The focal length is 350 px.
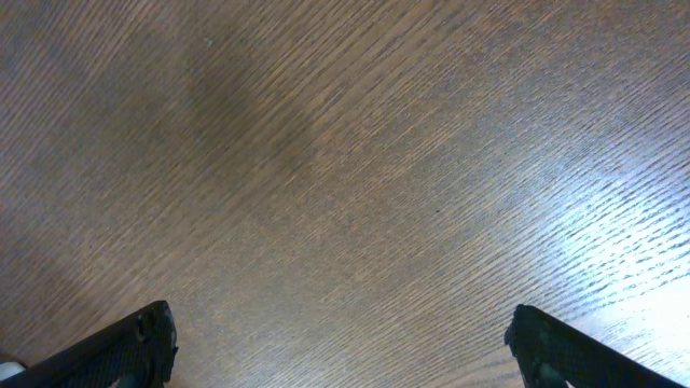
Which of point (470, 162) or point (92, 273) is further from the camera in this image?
point (92, 273)

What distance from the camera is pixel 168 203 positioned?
0.193 m

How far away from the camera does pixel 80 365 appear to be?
0.062 meters

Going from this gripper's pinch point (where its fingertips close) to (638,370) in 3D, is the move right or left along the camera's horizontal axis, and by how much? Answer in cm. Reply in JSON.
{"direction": "right", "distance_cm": 5.2}

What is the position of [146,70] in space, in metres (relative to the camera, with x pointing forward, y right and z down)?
(0.176, -0.099, -0.062)

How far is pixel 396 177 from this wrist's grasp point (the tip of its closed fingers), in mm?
98

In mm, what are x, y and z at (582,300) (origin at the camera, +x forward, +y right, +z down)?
(185, 129, 57)

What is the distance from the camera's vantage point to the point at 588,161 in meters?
0.168

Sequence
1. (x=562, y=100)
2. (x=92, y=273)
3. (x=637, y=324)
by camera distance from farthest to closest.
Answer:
(x=92, y=273) > (x=637, y=324) > (x=562, y=100)

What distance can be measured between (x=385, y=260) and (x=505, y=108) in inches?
3.82

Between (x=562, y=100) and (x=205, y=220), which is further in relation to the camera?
(x=205, y=220)

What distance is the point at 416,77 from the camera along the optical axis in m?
0.165

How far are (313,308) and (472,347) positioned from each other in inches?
3.69

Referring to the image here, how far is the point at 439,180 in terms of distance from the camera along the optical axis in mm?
177

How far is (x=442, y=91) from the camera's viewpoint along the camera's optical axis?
6.53 inches

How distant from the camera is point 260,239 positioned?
0.635 ft

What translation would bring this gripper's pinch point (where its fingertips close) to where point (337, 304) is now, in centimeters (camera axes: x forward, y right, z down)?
(10.5, -0.2, 2.9)

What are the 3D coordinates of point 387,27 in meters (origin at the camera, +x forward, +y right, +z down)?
(0.161, 0.021, -0.076)

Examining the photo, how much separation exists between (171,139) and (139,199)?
4.1cm

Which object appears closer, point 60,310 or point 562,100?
point 562,100

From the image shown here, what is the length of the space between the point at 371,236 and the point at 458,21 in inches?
4.41

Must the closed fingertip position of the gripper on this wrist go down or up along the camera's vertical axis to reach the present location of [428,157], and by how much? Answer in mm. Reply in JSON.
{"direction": "up", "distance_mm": 52}

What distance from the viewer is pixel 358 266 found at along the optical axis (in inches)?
7.58

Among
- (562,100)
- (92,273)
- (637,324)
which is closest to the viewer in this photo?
(562,100)

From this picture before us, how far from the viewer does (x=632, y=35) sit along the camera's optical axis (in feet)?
0.501

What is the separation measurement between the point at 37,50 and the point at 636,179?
30.8 cm

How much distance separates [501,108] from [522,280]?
0.092 metres
